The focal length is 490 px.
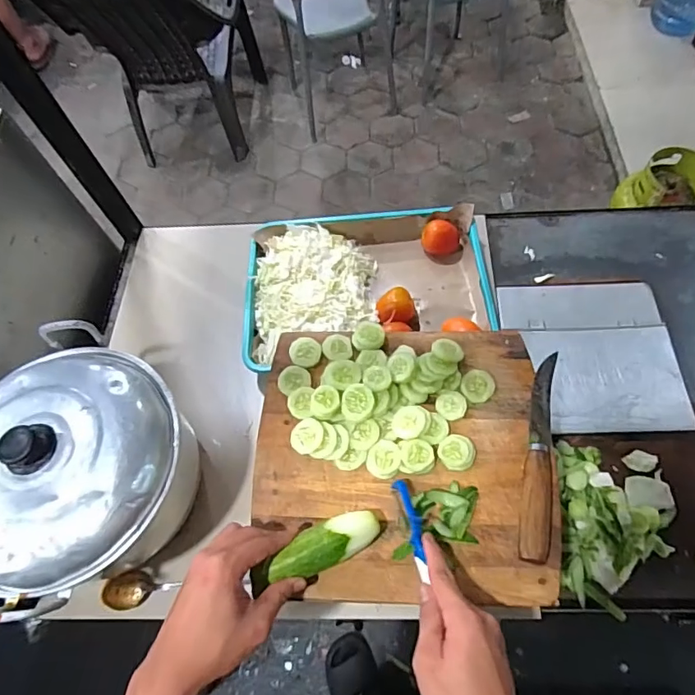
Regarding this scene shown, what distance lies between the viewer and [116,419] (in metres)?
0.517

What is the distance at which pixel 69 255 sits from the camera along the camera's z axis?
0.764m

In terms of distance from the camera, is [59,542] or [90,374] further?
[90,374]

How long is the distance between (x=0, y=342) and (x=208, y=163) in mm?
1869

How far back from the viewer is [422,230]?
2.559 feet

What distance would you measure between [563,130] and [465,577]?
220.1 cm

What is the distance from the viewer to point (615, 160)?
197.8 centimetres

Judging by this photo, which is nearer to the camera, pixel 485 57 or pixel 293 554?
pixel 293 554

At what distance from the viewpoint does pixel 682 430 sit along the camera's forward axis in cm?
62.6

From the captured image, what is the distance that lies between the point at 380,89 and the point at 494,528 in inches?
94.39

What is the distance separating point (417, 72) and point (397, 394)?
7.736ft

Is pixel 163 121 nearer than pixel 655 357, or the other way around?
pixel 655 357

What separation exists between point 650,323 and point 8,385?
826mm

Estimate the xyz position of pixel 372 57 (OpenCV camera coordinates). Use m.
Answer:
(0.129, -1.441, 2.424)

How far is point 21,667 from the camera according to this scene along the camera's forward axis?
0.695 meters

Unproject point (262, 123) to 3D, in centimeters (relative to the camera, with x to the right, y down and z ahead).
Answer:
(-40.2, -107.0, 236.1)

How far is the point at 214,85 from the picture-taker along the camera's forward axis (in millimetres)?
2103

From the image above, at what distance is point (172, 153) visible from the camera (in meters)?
2.353

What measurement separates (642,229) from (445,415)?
0.538 metres

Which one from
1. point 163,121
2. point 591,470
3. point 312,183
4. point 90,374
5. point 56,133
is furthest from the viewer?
point 163,121

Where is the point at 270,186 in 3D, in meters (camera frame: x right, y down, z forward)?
(-0.334, -0.707, 2.178)

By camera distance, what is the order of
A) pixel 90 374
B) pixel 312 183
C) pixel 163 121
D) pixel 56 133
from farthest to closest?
pixel 163 121, pixel 312 183, pixel 56 133, pixel 90 374

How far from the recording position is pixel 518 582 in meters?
0.448
